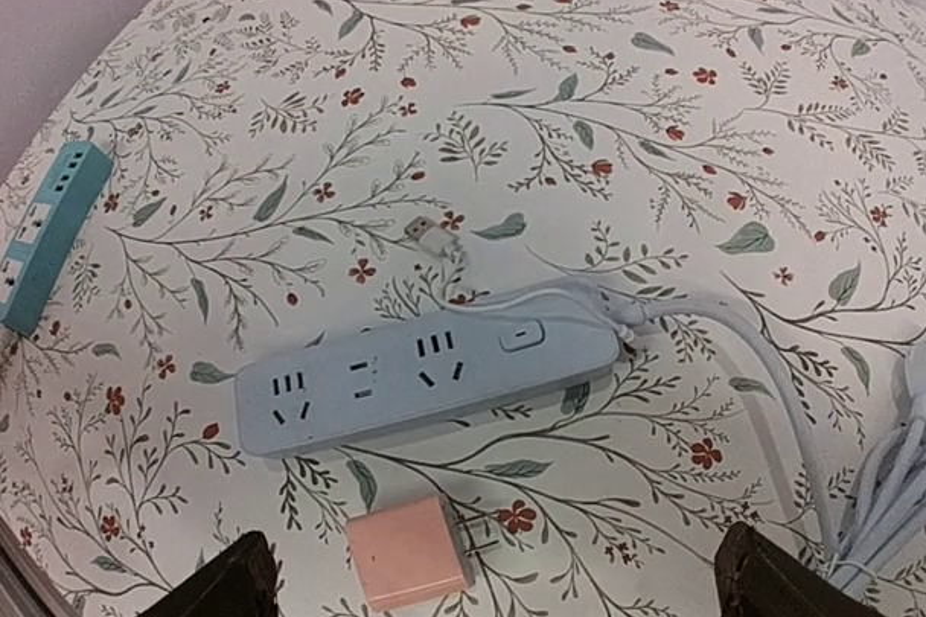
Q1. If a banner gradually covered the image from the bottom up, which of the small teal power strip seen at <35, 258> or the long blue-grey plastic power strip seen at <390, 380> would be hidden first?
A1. The long blue-grey plastic power strip.

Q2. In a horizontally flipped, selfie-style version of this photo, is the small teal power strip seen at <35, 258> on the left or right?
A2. Right.

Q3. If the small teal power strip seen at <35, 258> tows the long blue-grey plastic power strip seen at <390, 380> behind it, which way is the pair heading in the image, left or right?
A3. Left.

